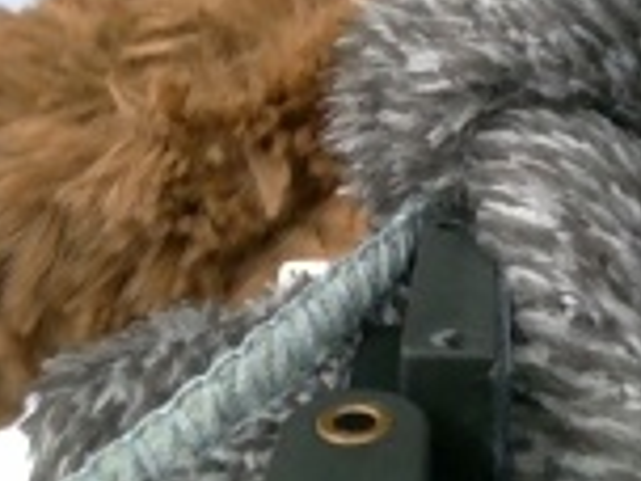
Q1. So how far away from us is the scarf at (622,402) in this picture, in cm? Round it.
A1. From where the picture was taken, the scarf at (622,402) is about 7 centimetres away.

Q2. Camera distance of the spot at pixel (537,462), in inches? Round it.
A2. The spot at pixel (537,462) has a depth from the camera of 3 inches.

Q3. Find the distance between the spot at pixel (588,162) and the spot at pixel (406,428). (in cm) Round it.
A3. The straight-line distance between the spot at pixel (588,162) and the spot at pixel (406,428) is 3 centimetres.

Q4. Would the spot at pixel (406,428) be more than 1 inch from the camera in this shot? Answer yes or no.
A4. yes

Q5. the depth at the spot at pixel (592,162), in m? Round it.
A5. The range from the camera to the spot at pixel (592,162) is 0.09 metres.

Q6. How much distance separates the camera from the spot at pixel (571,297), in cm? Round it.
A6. The z-distance from the camera to the spot at pixel (571,297) is 8 centimetres.

